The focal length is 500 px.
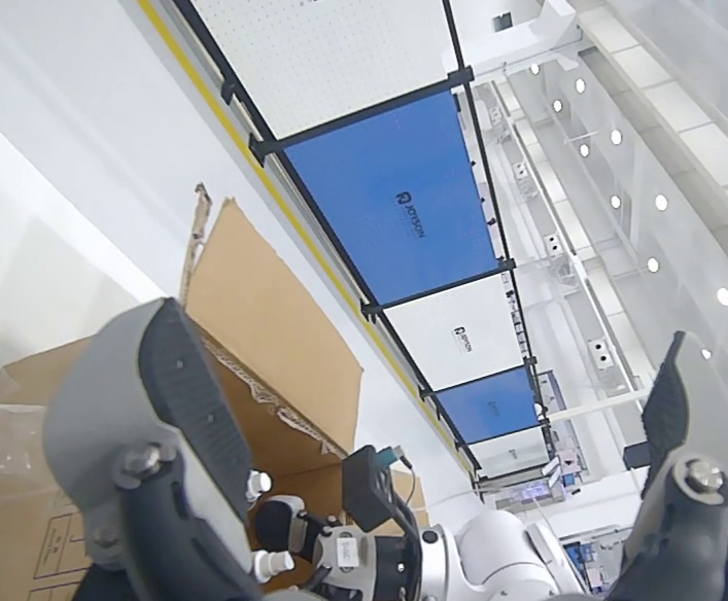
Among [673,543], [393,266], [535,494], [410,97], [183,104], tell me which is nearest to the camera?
[673,543]

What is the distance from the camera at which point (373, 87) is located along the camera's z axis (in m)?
2.375

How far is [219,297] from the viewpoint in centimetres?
40.4

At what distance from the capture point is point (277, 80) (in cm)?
235.9

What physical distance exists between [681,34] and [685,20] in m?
0.190

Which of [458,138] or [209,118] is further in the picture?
[458,138]

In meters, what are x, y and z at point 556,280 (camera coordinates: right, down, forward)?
(2.632, -0.278, 6.485)

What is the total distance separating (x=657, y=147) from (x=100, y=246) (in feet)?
21.659

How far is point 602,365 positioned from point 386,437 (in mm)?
4115

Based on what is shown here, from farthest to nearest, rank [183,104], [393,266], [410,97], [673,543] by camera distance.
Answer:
[393,266], [410,97], [183,104], [673,543]

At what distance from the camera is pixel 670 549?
6.4 cm

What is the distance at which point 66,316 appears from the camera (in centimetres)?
47.6

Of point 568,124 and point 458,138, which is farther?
point 568,124

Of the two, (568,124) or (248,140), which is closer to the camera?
(248,140)

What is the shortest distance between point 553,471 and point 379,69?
5022 mm

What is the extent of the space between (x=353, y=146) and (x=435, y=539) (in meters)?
2.407

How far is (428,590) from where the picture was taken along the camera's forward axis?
0.414m

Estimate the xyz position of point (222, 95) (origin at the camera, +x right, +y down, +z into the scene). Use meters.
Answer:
(-0.657, -0.962, 2.397)

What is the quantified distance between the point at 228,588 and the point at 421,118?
262.2cm

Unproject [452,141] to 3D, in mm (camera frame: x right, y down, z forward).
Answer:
(468, -842, 2580)

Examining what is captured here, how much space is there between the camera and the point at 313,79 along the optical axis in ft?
7.699

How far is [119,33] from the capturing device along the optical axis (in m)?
1.785

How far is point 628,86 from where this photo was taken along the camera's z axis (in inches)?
233.75
